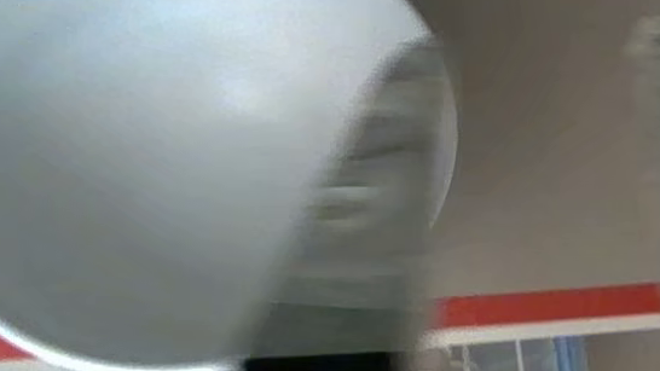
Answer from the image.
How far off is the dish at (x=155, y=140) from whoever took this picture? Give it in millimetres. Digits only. 229
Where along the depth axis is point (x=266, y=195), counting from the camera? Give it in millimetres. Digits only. 229
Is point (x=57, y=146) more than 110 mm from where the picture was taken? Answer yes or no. yes
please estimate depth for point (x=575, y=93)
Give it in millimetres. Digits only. 261
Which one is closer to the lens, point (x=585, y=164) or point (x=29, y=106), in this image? point (x=29, y=106)
